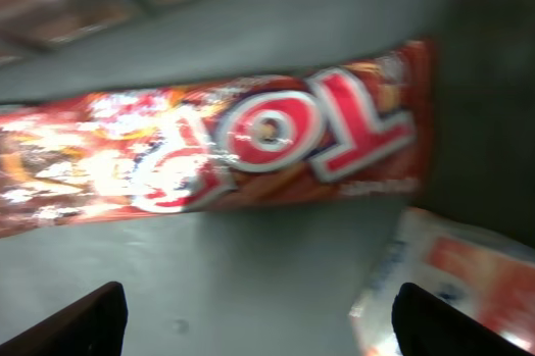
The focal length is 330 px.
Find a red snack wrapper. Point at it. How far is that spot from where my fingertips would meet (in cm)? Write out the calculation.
Where the fingertips would meet: at (252, 301), depth ≈ 9.5 cm
Red snack wrapper: at (266, 139), depth ≈ 10.3 cm
Ahead = object depth - fingertip depth = 10.3 - 9.5 = 0.8 cm
Right of the fingertips ≈ 0.4 cm
Down from the fingertips ≈ -4.8 cm
Straight-line distance = √(ahead² + right² + down²) = √(0.8² + 0.4² + (-4.8)²) = 4.9 cm
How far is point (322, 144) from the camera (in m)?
0.103
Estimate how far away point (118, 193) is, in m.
0.111
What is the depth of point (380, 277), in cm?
12.4
